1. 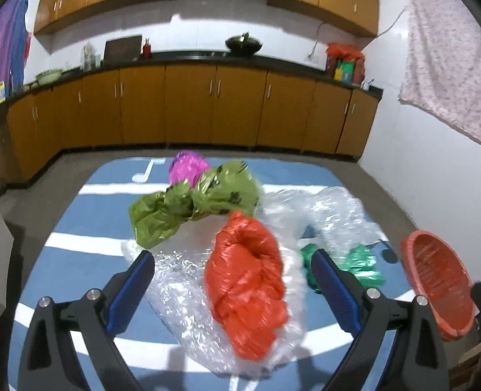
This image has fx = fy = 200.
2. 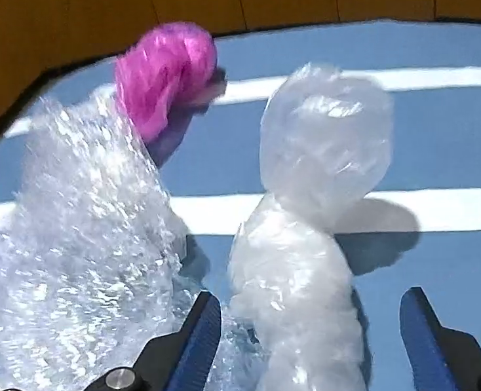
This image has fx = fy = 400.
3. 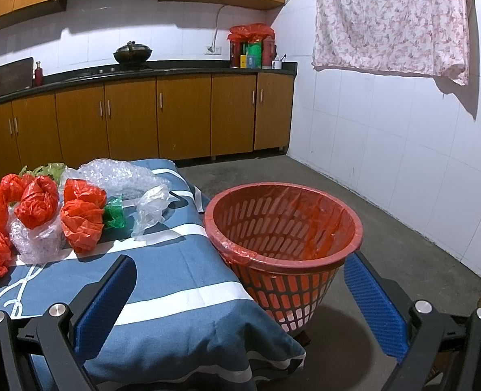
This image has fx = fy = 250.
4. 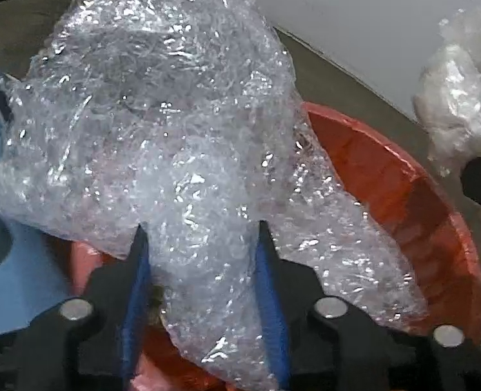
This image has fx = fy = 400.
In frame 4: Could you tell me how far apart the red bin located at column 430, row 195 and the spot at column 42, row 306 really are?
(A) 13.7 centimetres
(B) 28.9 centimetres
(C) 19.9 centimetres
B

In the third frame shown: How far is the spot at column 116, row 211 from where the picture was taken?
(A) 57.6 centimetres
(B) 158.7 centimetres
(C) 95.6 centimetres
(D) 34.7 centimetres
D

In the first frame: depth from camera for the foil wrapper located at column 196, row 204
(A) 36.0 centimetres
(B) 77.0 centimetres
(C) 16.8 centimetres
C

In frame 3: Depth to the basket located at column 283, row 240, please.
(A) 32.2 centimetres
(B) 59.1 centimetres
B

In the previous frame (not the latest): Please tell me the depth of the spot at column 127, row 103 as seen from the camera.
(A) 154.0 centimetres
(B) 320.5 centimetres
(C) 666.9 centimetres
A

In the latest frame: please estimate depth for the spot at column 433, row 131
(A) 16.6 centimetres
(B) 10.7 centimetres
A

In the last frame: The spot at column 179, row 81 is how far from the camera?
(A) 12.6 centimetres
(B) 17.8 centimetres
A

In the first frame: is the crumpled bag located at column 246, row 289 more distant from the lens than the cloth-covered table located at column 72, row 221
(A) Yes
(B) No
B

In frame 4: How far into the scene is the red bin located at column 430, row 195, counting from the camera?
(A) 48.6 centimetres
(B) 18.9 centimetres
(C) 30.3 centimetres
C

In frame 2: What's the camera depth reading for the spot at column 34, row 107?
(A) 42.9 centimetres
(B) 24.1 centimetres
A

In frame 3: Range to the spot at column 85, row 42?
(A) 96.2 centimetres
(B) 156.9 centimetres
B

